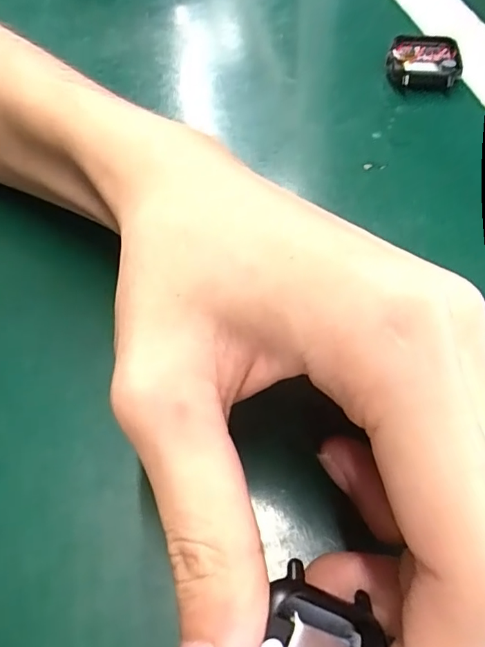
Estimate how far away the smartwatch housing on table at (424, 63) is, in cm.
26.9
